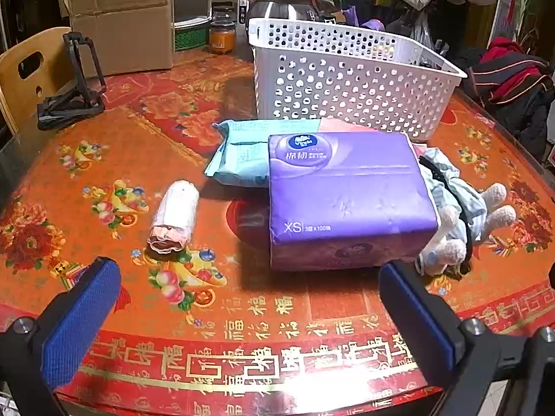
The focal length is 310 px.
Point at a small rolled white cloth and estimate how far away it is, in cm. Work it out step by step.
Location: (176, 217)
Opposite edges: (155, 214), (194, 225)
Apparent size = √((194 − 155)² + (225 − 214)²) = 41 px
Actual size ≈ 3.5 cm
Depth = focal length × actual size ÷ apparent size = 310 × 3.5 ÷ 41 = 26.5 cm
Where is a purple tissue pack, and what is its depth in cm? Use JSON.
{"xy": [344, 195], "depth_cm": 20.0}
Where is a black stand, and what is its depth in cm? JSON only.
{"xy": [74, 91], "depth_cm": 42.4}
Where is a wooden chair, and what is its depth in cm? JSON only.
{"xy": [27, 81], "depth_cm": 52.3}
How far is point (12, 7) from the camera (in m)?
0.660
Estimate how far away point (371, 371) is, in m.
0.173
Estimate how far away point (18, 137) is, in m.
0.388
